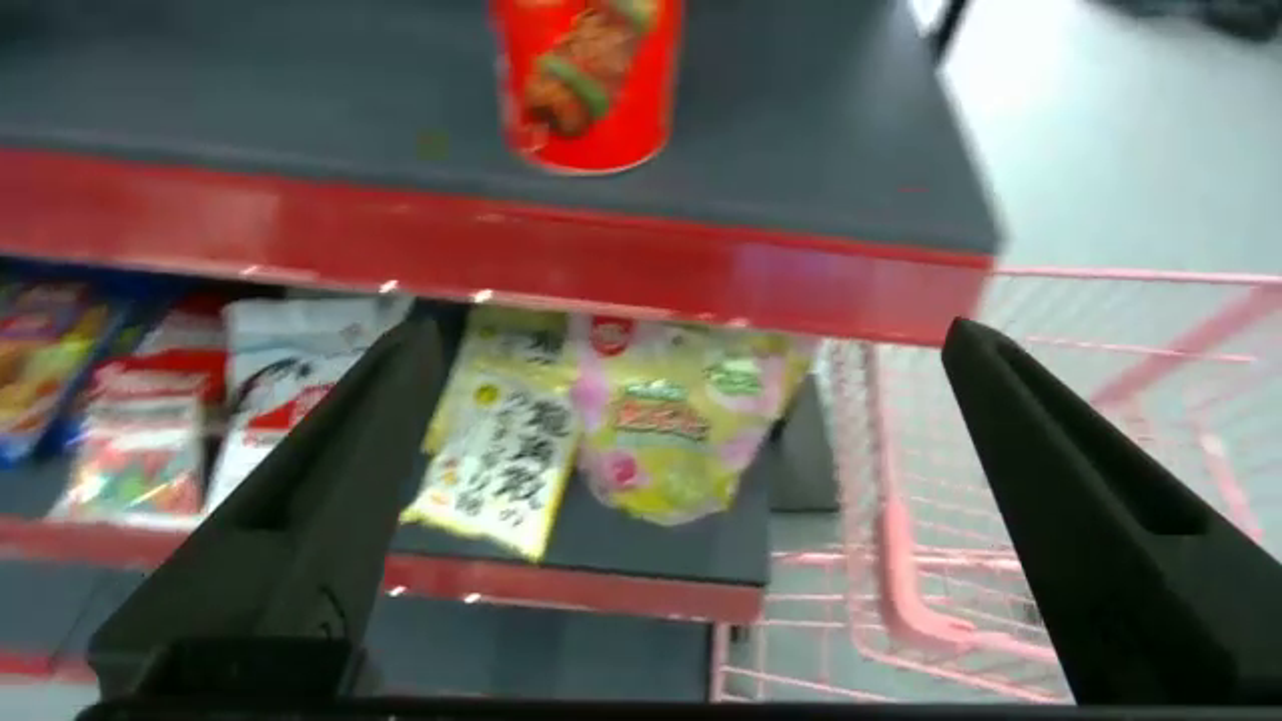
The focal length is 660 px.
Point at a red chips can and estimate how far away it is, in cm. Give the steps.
Pixel: (585, 49)
Opposite edges: (499, 87), (674, 87)
Size in the image = 674 - 499 = 175 px
True size ≈ 6.1 cm
Depth = focal length × true size / size in the image = 660 × 6.1 / 175 = 23.0 cm
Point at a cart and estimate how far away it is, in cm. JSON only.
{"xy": [902, 619], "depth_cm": 36.6}
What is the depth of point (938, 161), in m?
0.270
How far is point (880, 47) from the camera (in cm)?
33.3
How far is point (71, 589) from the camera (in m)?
0.932
